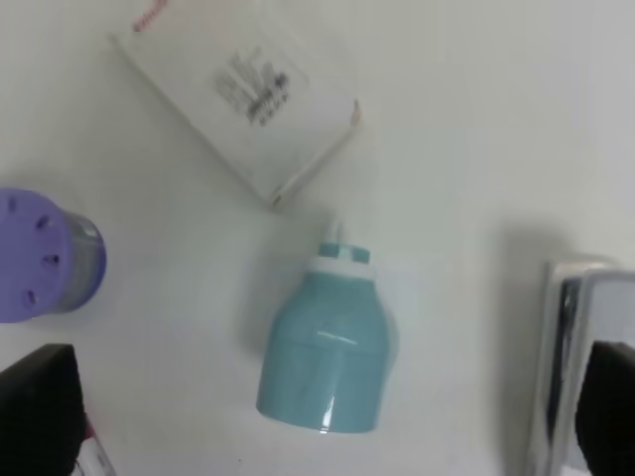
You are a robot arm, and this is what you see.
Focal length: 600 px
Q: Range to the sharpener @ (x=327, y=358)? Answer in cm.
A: about 27.0cm
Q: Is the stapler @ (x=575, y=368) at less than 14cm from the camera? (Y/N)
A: N
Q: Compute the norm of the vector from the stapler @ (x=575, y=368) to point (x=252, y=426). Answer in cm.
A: about 18.6cm
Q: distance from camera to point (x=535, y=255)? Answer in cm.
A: about 34.8cm
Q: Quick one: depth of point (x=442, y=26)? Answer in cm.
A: about 37.2cm
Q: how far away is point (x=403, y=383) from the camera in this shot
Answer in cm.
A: about 35.4cm
